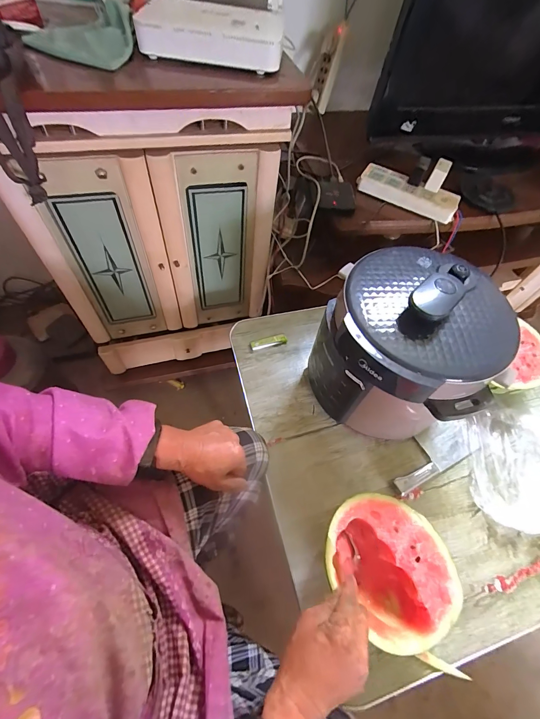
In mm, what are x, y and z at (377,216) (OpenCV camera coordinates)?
(247, -330, 738)

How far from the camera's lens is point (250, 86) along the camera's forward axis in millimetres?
492

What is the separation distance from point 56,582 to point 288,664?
0.23 metres

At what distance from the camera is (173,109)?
0.47 m

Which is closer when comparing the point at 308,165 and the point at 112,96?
the point at 112,96

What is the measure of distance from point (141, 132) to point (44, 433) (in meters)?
0.45

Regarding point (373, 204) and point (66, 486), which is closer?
point (66, 486)

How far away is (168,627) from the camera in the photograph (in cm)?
39.5

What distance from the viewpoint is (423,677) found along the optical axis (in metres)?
0.44

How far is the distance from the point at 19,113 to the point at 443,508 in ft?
2.88

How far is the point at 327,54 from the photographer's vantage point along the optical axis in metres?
0.77

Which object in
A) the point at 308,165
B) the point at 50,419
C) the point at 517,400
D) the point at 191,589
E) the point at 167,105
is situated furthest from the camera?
the point at 308,165

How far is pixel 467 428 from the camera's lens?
63.8 centimetres

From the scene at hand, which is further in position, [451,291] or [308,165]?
[308,165]

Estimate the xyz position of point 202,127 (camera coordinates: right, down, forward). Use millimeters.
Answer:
(-108, -373, 514)

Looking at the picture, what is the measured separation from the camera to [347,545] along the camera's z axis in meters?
0.45

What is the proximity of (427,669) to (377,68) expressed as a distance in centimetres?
128.8

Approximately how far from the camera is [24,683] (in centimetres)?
21.6

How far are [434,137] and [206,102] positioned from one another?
717 millimetres

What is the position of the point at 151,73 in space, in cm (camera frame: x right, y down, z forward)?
(-19.0, -45.8, 51.2)

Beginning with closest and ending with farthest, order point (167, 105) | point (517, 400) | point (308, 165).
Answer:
point (167, 105) < point (517, 400) < point (308, 165)

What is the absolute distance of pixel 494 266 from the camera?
834 mm

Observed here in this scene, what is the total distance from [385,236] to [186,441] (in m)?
0.65
